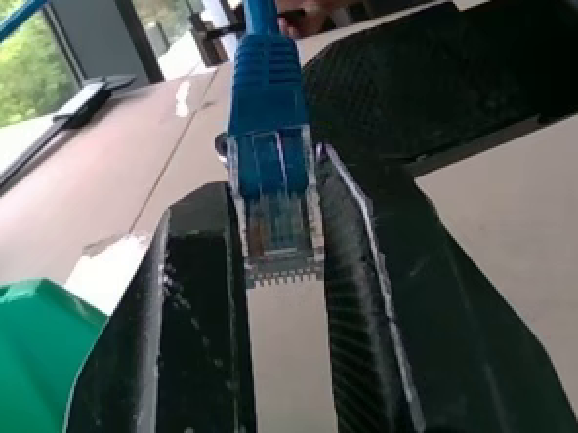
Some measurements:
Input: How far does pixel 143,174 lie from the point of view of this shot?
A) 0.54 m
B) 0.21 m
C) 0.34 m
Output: A) 0.54 m
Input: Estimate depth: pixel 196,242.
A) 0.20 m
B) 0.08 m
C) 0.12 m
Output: B) 0.08 m
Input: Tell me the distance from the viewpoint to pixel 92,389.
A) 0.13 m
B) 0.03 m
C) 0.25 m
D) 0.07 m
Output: D) 0.07 m
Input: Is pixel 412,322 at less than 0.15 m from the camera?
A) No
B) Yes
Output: B) Yes
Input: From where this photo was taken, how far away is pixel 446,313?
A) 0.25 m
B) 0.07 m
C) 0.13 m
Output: B) 0.07 m
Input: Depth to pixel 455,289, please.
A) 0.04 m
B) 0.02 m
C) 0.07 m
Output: C) 0.07 m
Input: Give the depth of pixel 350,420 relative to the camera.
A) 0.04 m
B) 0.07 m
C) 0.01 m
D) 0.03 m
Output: B) 0.07 m
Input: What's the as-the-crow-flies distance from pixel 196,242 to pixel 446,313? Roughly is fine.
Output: 0.03 m
